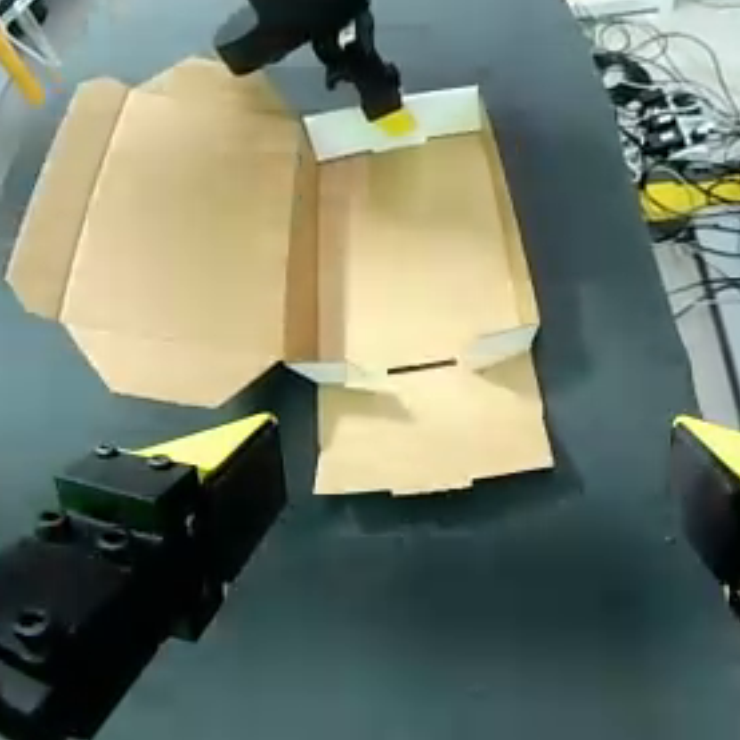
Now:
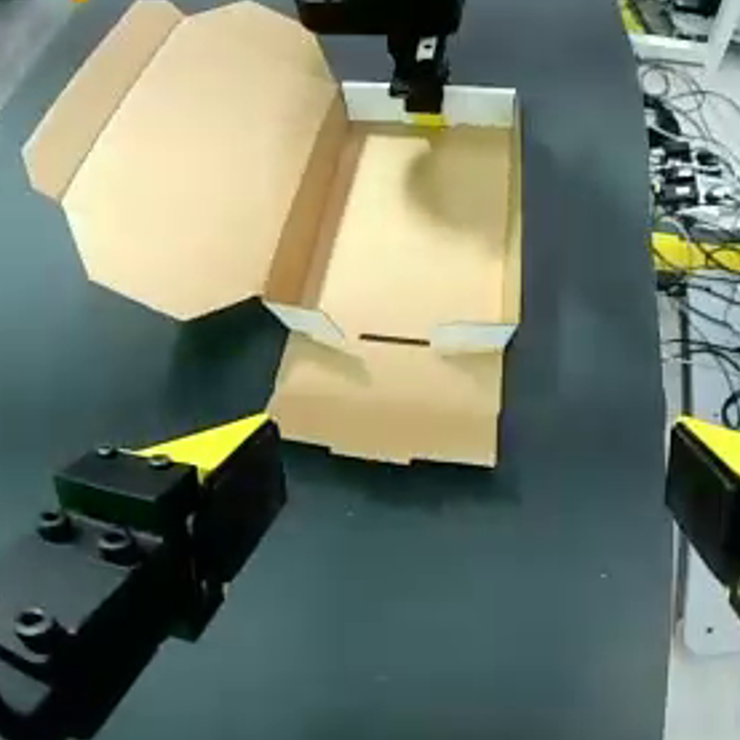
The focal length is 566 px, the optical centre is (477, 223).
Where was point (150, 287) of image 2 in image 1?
[173, 381]
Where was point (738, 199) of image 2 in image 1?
[723, 130]
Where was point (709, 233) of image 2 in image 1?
[703, 172]
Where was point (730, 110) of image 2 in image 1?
[695, 47]
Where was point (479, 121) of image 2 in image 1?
[448, 129]
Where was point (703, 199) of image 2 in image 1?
[689, 139]
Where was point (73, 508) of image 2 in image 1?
on the gripper
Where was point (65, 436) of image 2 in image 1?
hidden
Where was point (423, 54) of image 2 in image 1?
moved
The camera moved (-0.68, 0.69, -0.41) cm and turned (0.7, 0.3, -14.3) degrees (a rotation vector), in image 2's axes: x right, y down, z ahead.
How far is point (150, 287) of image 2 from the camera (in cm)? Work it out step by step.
In image 1: (173, 381)
Lens distortion: too large to triangulate
Estimated depth ≈ 26.6 cm
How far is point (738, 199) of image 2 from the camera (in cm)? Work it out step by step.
In image 1: (723, 130)
Lens distortion: too large to triangulate
Estimated depth ≈ 136.1 cm
